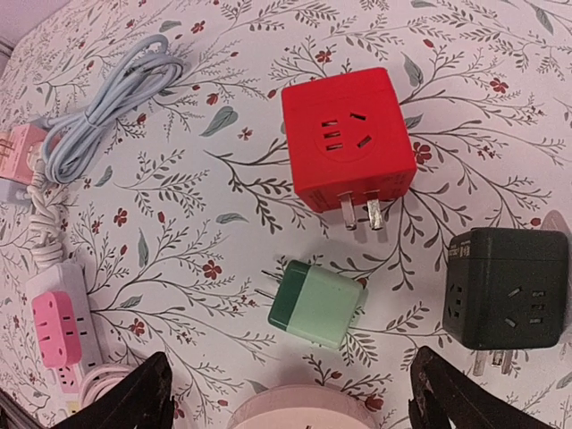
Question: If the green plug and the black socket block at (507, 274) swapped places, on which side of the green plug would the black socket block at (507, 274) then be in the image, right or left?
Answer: left

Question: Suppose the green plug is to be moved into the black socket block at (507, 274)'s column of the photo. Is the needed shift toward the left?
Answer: no

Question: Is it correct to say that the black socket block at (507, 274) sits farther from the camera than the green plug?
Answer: no

